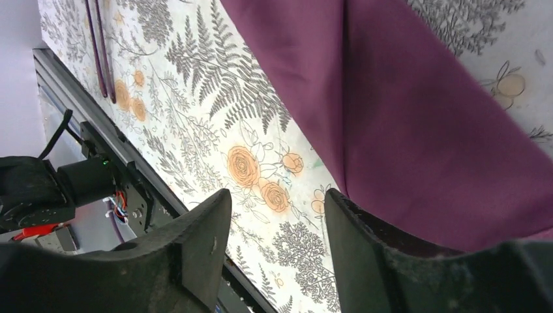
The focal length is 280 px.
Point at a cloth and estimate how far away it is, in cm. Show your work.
Pixel: (431, 158)
Edges: (327, 167), (451, 54)
Span in the image = sqrt((451 - 327)**2 + (167 - 54)**2) = 168 px
Actual span ~ 9.3 cm
Depth = focal length * actual span / span in the image = 280 * 9.3 / 168 = 15.5 cm
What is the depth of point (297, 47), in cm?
17.7
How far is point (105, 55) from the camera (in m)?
0.35
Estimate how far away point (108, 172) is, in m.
0.41
